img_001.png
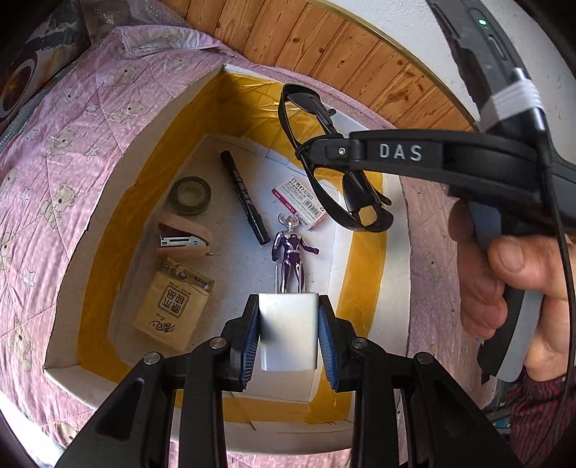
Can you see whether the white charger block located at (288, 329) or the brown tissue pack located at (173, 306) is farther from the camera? brown tissue pack
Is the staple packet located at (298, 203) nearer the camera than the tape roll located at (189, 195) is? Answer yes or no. No.
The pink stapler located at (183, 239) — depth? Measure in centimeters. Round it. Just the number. 21
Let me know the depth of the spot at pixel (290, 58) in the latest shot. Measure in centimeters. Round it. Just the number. 41
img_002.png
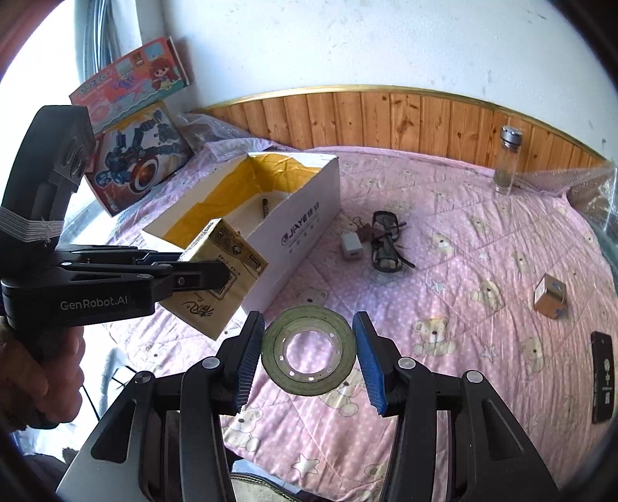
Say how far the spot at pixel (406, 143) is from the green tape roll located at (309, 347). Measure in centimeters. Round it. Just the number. 67
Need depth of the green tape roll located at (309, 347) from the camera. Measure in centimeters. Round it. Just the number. 29
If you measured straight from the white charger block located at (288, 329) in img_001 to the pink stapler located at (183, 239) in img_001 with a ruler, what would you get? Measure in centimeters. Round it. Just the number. 15
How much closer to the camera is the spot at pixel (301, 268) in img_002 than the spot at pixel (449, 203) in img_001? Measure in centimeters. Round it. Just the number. 24
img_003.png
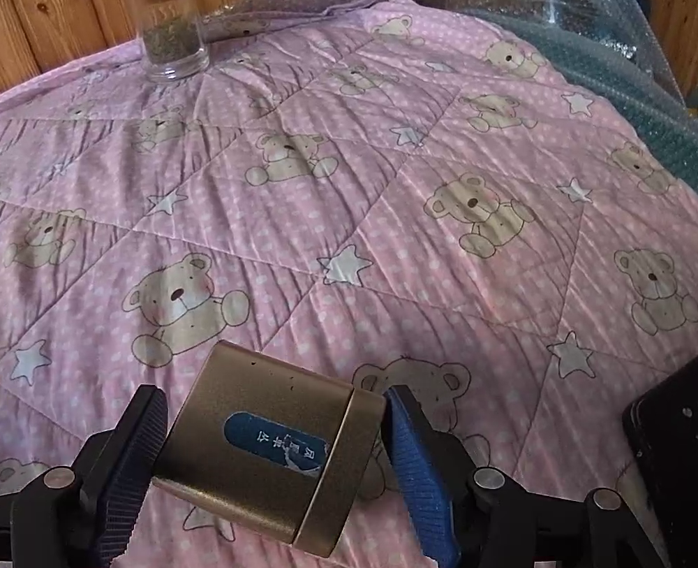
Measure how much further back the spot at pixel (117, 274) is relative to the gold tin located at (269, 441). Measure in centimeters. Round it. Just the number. 11
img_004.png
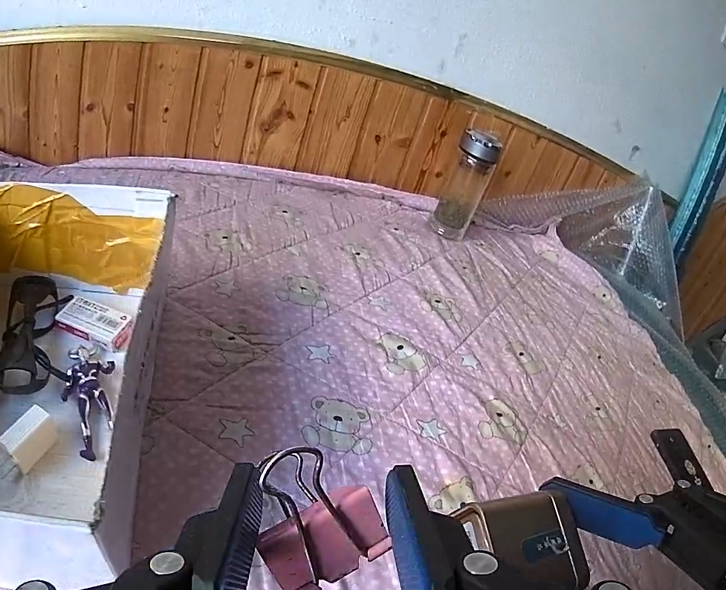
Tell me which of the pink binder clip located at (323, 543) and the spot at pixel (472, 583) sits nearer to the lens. spot at pixel (472, 583)
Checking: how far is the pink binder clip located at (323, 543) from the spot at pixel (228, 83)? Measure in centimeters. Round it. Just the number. 69
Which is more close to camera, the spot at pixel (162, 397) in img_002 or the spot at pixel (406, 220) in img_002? spot at pixel (162, 397) in img_002
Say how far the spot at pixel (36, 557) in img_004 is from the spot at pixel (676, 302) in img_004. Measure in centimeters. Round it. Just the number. 118
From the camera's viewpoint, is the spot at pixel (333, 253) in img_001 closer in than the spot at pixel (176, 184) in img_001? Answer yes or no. No.
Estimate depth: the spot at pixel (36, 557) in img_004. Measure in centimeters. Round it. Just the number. 15
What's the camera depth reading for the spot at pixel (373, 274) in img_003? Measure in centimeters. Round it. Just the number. 21
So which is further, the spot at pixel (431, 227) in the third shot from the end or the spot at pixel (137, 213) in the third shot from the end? spot at pixel (137, 213) in the third shot from the end
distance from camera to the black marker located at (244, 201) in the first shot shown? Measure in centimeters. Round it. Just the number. 26
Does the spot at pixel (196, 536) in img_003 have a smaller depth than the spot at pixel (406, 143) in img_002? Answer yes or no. Yes.
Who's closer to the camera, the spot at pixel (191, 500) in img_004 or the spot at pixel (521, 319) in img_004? spot at pixel (191, 500) in img_004
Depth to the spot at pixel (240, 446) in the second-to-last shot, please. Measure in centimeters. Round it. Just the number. 10
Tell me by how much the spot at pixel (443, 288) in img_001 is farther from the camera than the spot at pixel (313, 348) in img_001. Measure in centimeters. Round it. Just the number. 30
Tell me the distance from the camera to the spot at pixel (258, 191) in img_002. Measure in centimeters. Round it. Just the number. 58
